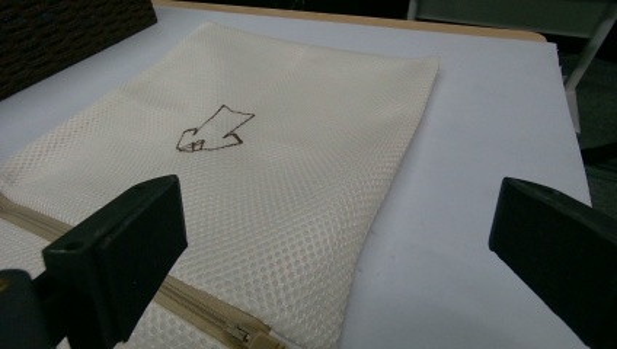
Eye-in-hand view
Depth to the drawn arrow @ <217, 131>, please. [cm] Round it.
27
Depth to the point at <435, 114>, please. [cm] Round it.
27
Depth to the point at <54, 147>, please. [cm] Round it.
27
